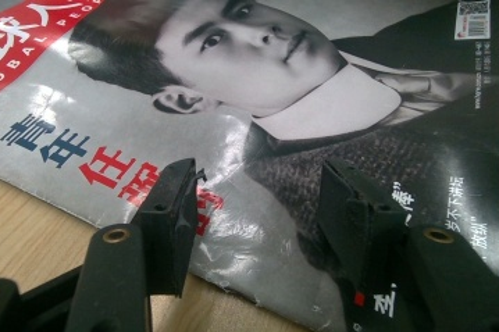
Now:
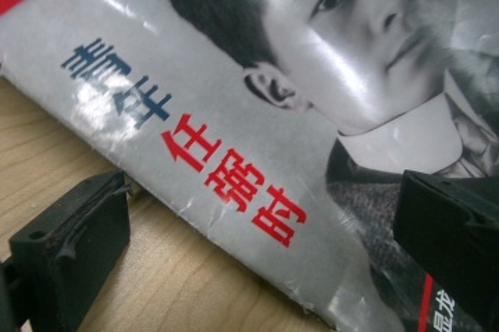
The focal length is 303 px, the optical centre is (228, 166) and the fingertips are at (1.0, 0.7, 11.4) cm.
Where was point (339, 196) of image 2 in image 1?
[259, 173]
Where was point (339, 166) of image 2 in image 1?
[258, 144]
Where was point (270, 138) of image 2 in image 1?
[182, 142]
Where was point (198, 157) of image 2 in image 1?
[112, 177]
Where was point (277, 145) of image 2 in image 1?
[189, 145]
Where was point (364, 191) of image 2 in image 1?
[288, 161]
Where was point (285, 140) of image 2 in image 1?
[197, 139]
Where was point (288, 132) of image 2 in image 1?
[200, 131]
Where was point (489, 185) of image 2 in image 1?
[455, 108]
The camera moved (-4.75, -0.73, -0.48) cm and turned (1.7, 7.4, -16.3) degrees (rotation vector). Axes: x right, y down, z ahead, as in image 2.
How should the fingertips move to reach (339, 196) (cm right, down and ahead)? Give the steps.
In image 1: (259, 173)
Lens distortion: small
Corrected for the turn = (259, 173) rotated by (-1.7, -7.4, 16.3) degrees = (216, 185)
Disparity in x = 216 - 339 = -123 px
Pixels from centre = 216 - 228 = -12 px
Depth = (focal length × move right - pixels from centre × move ahead) / disparity = (303 × (-4.75) - (-12) × (-0.48)) / (-123) = (-1439.25 - 5.76) / (-123) = -1445.01 / (-123) = 11.7 cm
Right of the camera = (x - centre x) × depth / focal length = (339 - 228) × 11.7 / 303 = 4.3 cm
Down from the camera = (y - centre y) × depth / focal length = (196 - 166) × 11.7 / 303 = 1.2 cm
From the fingertips = (right, down, depth) - fingertips = (4.3, 1.2, 11.7) - (1.0, 0.7, 11.4) = (3.3, 0.5, 0.3) cm
Would closing now pinch that exact spot? maybe
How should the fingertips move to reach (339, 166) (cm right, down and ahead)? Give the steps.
In image 1: (258, 144)
Lens distortion: small
Corrected for the turn = (258, 144) rotated by (-1.7, -7.4, 16.3) degrees = (223, 157)
Disparity in x = 223 - 339 = -116 px
Pixels from centre = 223 - 228 = -5 px
Depth = (focal length × move right - pixels from centre × move ahead) / disparity = (303 × (-4.75) - (-5) × (-0.48)) / (-116) = (-1439.25 - 2.4) / (-116) = -1441.65 / (-116) = 12.4 cm
Right of the camera = (x - centre x) × depth / focal length = (339 - 228) × 12.4 / 303 = 4.5 cm
Down from the camera = (y - centre y) × depth / focal length = (166 - 166) × 12.4 / 303 = 0.0 cm
From the fingertips = (right, down, depth) - fingertips = (4.5, 0.0, 12.4) - (1.0, 0.7, 11.4) = (3.5, -0.7, 1.0) cm
Would closing now pinch that exact spot? maybe
